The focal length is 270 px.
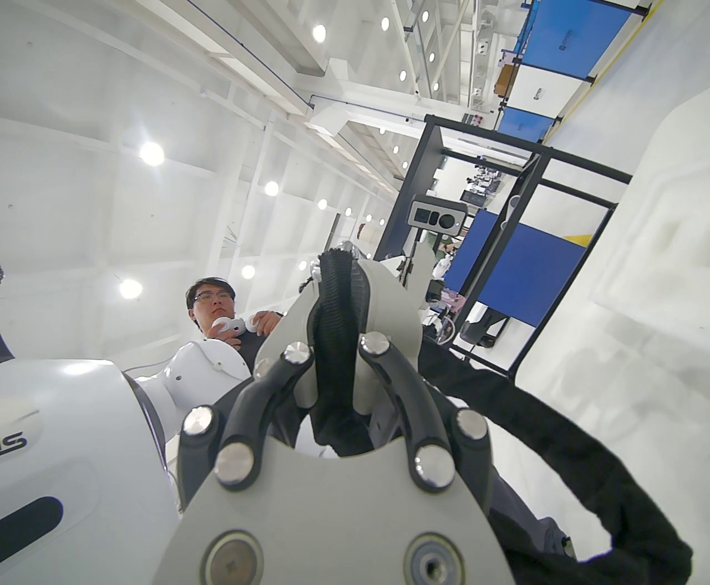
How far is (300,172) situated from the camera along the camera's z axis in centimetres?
470.0

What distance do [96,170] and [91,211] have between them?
1.423 feet

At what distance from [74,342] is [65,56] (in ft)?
9.33

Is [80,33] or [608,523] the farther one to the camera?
[80,33]

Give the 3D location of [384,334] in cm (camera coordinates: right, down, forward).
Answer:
(1.4, 2.0, 9.3)

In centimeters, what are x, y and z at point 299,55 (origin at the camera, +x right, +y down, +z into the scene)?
(-59.7, -305.9, 355.7)

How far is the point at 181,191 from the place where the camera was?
3.38 m

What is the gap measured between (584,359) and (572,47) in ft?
17.97

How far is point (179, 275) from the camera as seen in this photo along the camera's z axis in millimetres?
3661

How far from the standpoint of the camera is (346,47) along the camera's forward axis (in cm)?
406.4

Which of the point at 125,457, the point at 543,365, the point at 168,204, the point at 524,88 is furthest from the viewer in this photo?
the point at 524,88

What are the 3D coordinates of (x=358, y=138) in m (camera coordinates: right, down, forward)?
(0.282, -2.711, 5.130)

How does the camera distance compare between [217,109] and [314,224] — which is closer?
[217,109]

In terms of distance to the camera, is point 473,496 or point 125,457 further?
point 125,457

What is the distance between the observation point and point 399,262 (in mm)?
248

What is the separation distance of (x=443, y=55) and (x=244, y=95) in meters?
4.70

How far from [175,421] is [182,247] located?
3955 mm

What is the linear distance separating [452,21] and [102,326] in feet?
26.85

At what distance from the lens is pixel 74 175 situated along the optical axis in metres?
2.46

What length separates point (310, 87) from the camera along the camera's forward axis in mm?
4035

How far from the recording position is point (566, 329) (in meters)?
0.48

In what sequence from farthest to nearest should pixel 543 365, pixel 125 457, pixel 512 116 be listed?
pixel 512 116
pixel 543 365
pixel 125 457

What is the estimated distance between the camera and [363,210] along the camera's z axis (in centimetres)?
626.4
